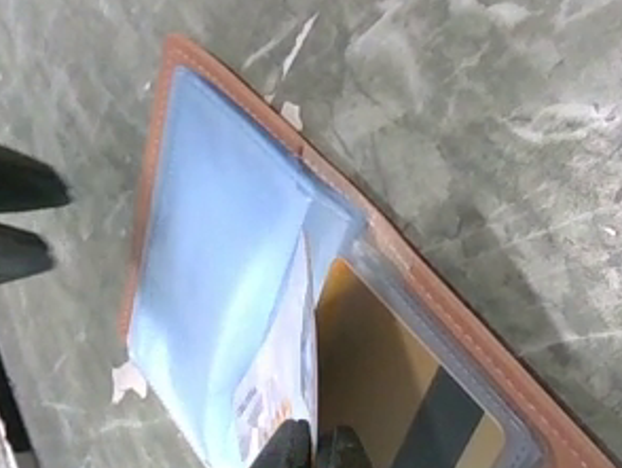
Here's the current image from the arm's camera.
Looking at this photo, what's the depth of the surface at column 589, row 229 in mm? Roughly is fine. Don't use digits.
one hundred thirty-five millimetres
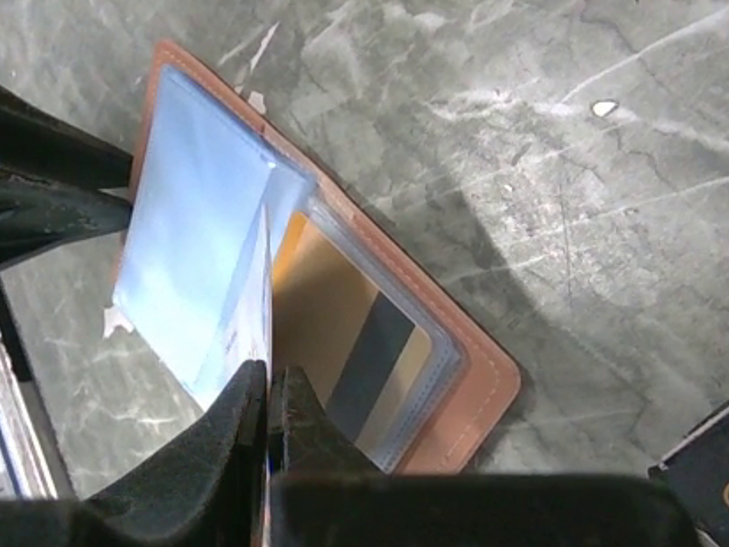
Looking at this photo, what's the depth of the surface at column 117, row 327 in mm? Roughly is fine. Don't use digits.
two hundred ninety-two millimetres
